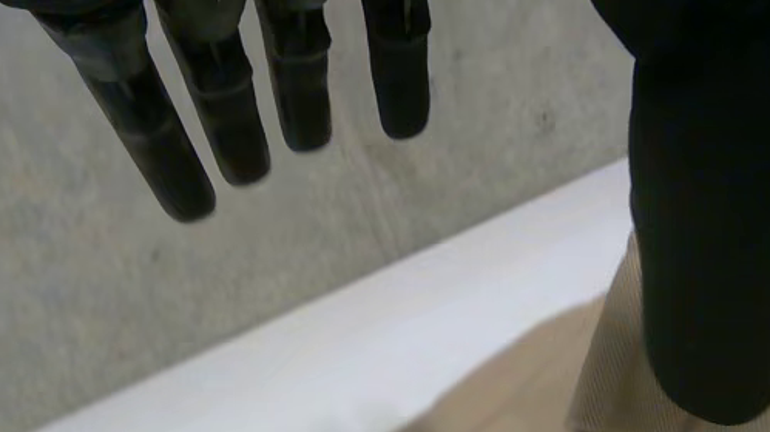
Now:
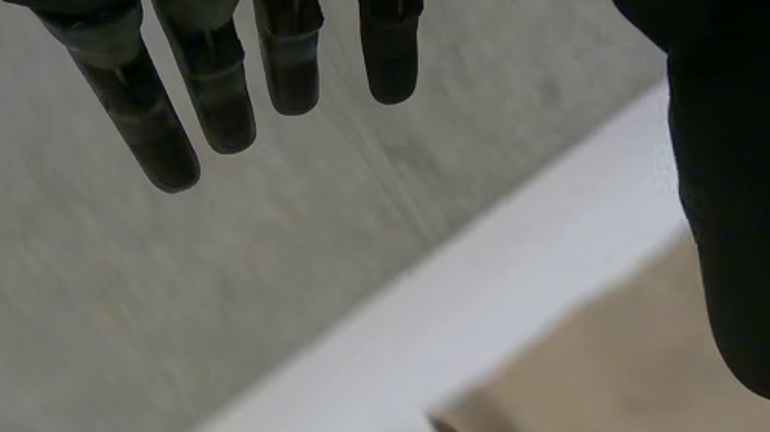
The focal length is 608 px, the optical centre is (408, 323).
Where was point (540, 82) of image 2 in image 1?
[537, 112]
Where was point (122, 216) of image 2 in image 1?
[57, 151]
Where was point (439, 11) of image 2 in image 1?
[445, 19]
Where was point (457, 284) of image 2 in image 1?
[411, 300]
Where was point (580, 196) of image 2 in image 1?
[557, 234]
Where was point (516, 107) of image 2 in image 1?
[507, 132]
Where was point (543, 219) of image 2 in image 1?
[515, 250]
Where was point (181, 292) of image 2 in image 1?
[108, 249]
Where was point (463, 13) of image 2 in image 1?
[472, 23]
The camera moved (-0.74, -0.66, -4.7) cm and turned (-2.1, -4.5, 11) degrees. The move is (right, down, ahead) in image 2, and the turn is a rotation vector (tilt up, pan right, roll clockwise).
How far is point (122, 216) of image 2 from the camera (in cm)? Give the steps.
In image 1: (57, 151)
Lens distortion: small
With the camera's turn undone = (57, 151) rotated by (2.1, 4.5, -11) degrees = (88, 198)
Shift in x = 88 − 122 = -34 px
Pixels from centre = 88 − 408 = -320 px
Depth = (focal length × move right − pixels from centre × move ahead) ÷ shift = (608 × (-0.74) − (-320) × (-4.7)) ÷ (-34) = (-449.92 − 1504) ÷ (-34) = -1953.92 ÷ (-34) = 57.5 cm
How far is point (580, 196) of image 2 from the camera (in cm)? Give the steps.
In image 1: (557, 234)
Lens distortion: small
With the camera's turn undone = (557, 234) rotated by (2.1, 4.5, -11) degrees = (587, 177)
Shift in y = 177 − 196 = -19 px
Pixels from centre = 177 − 323 = -146 px
Depth = (focal length × move down − pixels from centre × move ahead) ÷ shift = (608 × (-0.66) − (-146) × (-4.7)) ÷ (-19) = (-401.28 − 686.2) ÷ (-19) = -1087.48 ÷ (-19) = 57.2 cm
